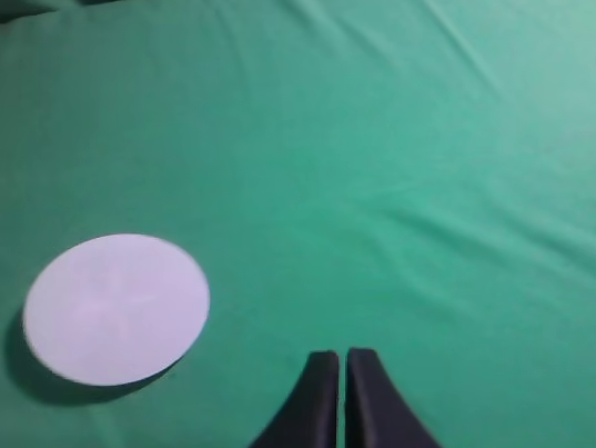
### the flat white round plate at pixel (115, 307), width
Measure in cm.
Approx. 12.2 centimeters

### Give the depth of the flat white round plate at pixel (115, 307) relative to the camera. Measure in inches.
Approx. 15.0 inches

